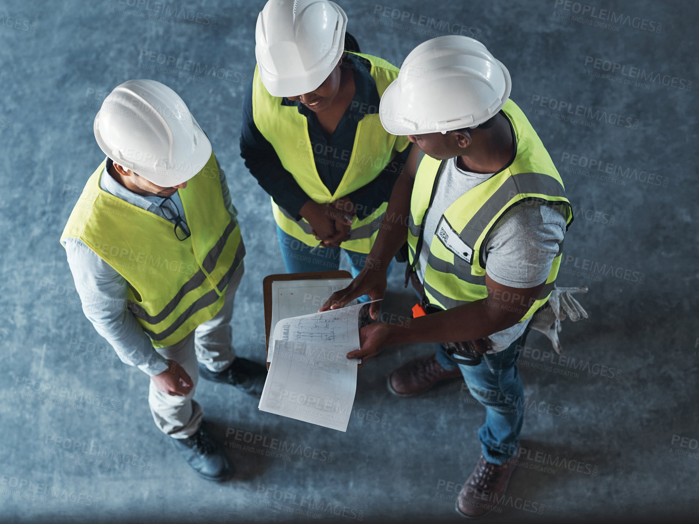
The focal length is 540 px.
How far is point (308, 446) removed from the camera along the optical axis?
303 centimetres

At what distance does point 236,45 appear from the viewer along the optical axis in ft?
13.6

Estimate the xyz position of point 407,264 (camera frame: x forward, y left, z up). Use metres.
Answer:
(2.57, -0.27, -0.01)

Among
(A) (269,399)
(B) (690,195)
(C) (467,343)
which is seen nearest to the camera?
(A) (269,399)

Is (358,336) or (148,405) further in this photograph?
(148,405)

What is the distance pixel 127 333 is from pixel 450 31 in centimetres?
330

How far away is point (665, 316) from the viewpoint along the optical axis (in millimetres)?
3315

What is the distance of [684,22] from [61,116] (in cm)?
465

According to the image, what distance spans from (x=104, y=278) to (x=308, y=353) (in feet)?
2.41

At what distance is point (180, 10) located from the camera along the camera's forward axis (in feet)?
14.0

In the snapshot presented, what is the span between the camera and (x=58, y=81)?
4.07 meters

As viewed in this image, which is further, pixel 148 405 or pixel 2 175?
pixel 2 175

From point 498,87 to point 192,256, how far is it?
1.26m

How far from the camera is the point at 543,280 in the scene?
1.67 metres

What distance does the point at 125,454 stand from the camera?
302cm

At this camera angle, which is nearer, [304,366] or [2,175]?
[304,366]

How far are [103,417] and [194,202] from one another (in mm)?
1770

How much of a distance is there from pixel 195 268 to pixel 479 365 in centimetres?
127

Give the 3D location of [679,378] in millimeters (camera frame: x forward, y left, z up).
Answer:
(3163, -1869, -661)

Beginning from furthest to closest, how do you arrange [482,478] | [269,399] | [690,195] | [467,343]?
1. [690,195]
2. [482,478]
3. [467,343]
4. [269,399]

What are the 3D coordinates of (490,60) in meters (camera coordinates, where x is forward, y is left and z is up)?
(1.60, -0.41, 0.59)

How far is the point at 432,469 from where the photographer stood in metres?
2.98

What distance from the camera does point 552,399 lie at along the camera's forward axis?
3124mm
